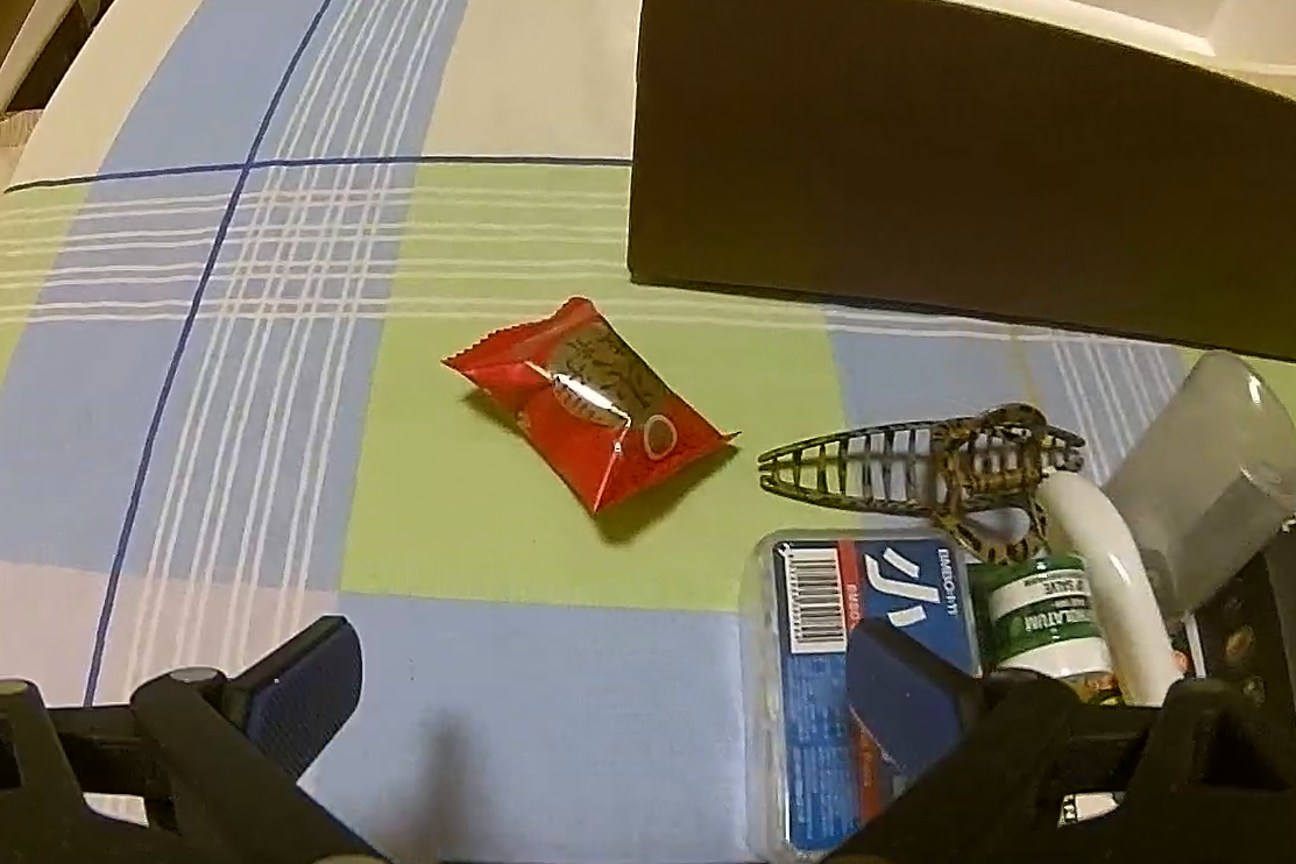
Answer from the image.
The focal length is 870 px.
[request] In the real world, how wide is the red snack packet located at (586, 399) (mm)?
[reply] 39mm.
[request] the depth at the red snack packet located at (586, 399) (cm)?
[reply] 23.5cm.
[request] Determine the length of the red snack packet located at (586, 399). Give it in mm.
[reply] 63mm.
